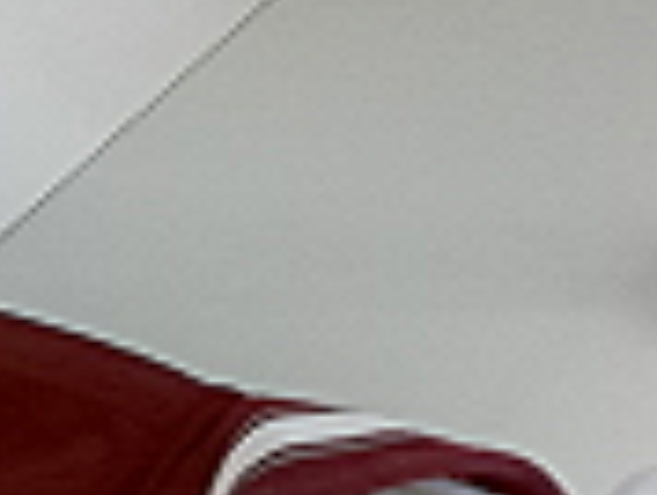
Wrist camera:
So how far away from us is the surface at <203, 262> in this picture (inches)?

Approximately 11.6 in.

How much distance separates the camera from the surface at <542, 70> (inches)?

About 12.1 in from the camera.

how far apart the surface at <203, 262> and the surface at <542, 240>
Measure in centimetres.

Approximately 14.6 cm.

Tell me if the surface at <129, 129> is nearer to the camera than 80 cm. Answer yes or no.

Yes

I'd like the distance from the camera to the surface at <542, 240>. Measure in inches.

The depth is 10.7 in.

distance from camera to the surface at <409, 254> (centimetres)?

Looks like 27.9 cm.

